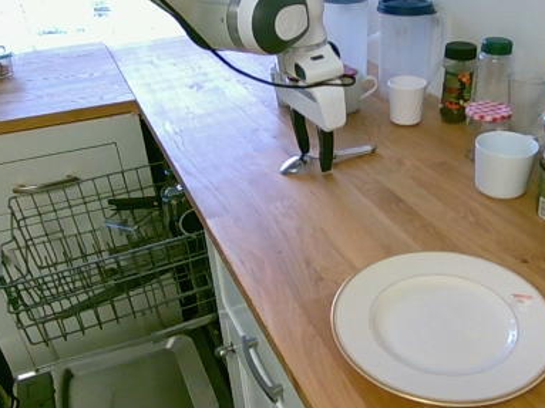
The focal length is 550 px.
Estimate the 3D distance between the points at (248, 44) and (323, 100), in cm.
13.9
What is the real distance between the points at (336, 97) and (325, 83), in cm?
2.8
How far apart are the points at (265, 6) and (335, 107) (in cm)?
18.4
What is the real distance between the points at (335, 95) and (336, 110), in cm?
2.2
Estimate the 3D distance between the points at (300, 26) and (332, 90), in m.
0.106
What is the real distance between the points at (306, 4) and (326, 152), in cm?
24.5
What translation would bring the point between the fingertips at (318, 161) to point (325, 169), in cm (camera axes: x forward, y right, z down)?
-4.2, 1.5, 2.0
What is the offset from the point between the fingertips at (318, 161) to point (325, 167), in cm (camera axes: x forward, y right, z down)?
-4.6, 1.6, 1.5
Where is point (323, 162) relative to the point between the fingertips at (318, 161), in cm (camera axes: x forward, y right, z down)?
-5.4, 1.4, 0.9
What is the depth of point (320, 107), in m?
0.847
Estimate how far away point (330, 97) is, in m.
0.847
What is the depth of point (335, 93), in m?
0.849
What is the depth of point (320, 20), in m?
0.847
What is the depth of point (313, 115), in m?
0.894
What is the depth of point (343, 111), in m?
0.866
